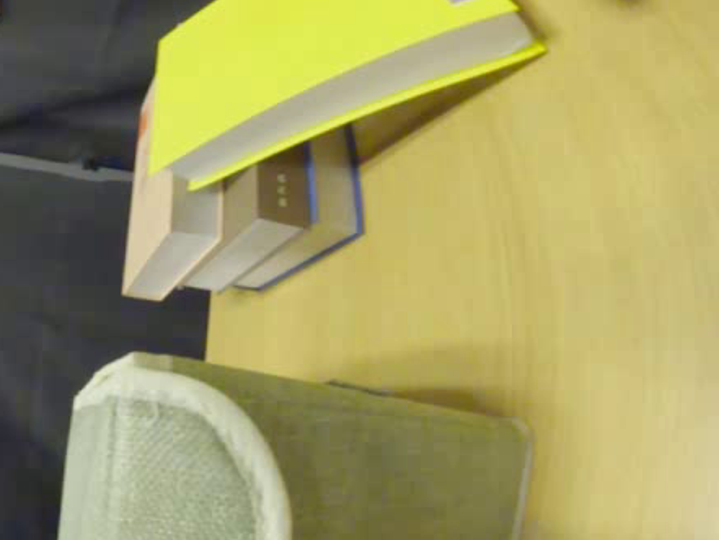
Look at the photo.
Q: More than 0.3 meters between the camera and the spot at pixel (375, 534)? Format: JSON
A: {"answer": false}
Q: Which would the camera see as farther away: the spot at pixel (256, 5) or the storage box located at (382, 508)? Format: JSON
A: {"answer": "spot at pixel (256, 5)"}
